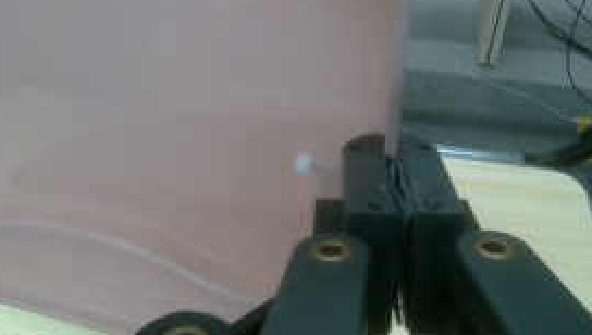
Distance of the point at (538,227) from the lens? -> 13.8 in
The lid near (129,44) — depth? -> 6.8 in
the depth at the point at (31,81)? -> 7.5 in
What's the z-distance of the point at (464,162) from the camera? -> 15.8 in
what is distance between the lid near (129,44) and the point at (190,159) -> 1.8 in
